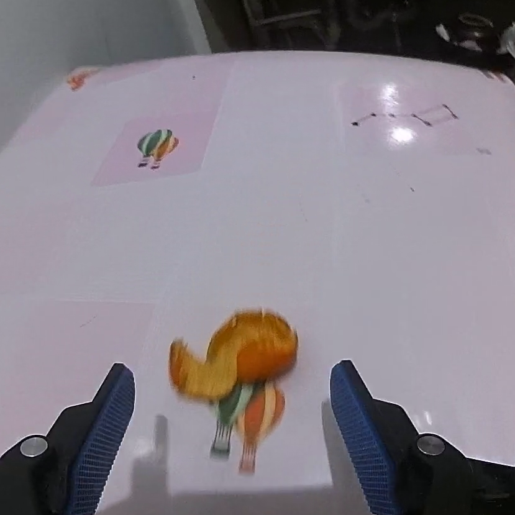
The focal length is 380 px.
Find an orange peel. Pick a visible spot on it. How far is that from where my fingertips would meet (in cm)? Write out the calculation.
Where the fingertips would meet: pixel (236, 377), depth: about 12.9 cm
Orange peel: pixel (253, 346), depth: about 14.6 cm
Forward = object depth - fingertip depth = 14.6 - 12.9 = 1.7 cm
Right of the fingertips: about 0.6 cm
Down from the fingertips: about -0.8 cm
Straight-line distance = sqrt(forward^2 + right^2 + down^2) = sqrt(1.7^2 + 0.6^2 + (-0.8)^2) = 2.0 cm
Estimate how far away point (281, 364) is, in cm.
14.8
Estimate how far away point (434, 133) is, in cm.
21.9
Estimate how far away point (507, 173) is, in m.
0.184
